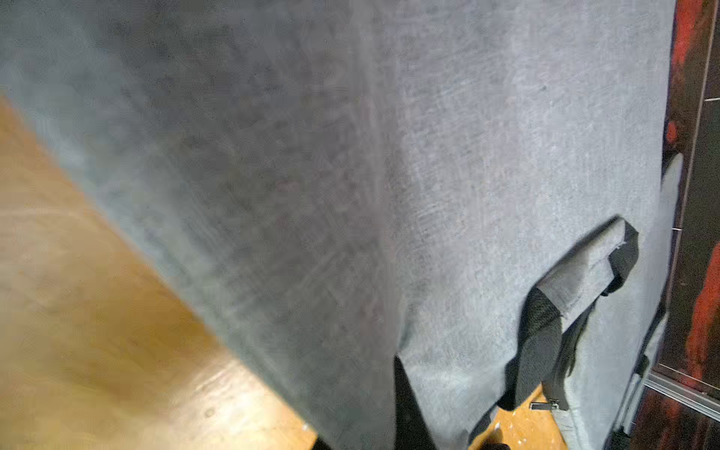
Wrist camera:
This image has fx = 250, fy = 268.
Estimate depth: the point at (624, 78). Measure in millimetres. 155 mm
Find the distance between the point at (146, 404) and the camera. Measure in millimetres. 84 mm
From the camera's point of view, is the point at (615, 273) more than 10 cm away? yes
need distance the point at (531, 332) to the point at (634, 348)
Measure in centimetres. 43.6 cm
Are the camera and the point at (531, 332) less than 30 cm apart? yes
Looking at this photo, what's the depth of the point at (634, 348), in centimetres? 39.5 cm
